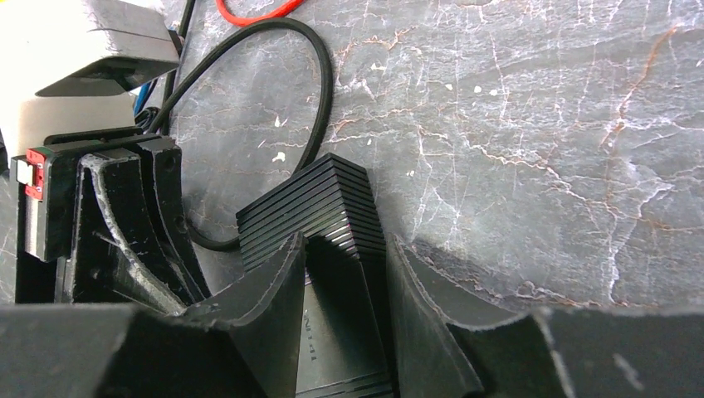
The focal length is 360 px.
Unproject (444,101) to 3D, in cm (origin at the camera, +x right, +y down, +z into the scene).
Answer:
(4.2, -4.4, 16.0)

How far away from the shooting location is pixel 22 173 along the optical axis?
135mm

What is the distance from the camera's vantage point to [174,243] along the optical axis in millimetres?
181

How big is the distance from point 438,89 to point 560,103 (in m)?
0.051

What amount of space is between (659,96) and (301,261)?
12.8 cm

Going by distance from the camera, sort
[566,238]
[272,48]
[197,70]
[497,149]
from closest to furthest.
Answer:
[566,238], [497,149], [272,48], [197,70]

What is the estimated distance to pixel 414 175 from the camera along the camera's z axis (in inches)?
6.32

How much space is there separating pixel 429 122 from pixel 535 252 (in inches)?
2.80

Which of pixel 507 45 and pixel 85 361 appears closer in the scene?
pixel 85 361

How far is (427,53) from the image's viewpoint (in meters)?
0.171

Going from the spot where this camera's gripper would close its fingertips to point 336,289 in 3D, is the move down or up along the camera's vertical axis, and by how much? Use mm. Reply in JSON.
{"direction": "down", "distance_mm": 18}

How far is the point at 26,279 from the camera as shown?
156 millimetres

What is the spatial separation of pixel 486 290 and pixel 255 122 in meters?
0.179

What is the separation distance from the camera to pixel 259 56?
0.254 metres

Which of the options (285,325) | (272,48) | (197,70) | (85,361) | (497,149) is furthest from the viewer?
(197,70)

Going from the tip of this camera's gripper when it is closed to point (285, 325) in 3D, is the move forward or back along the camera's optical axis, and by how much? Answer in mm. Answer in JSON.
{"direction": "back", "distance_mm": 57}

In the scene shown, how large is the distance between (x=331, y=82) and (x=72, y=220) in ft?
0.463

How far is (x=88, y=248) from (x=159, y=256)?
29 mm

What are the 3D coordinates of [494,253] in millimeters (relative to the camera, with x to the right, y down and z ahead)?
(54, 20, 134)

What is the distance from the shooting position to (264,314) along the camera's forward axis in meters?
0.072

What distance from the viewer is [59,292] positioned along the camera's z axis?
0.165 meters

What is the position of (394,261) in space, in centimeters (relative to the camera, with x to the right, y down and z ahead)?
(1.4, 2.0, 11.6)

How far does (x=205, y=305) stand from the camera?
77 mm

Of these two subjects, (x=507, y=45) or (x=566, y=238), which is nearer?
(x=566, y=238)

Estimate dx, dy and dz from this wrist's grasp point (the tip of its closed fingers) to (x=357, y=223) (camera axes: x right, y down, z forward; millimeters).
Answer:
(4, -8, -1)

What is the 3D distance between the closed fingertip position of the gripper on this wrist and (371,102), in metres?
0.077

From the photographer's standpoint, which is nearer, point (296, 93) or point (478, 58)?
point (478, 58)
